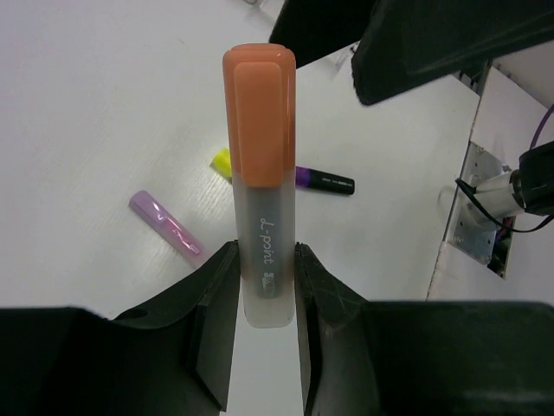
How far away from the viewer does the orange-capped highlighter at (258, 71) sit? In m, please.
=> 0.101 m
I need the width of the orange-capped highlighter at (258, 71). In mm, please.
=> 21 mm
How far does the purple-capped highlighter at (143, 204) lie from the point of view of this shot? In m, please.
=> 0.385 m
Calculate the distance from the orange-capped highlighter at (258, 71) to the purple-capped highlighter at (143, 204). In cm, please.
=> 32.2 cm
